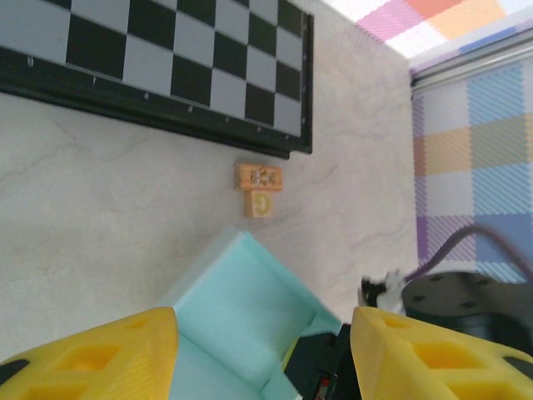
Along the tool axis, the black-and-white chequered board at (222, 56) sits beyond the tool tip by 28.0 centimeters.
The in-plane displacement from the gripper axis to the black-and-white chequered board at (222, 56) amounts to 3.8 centimeters left and 6.0 centimeters up.
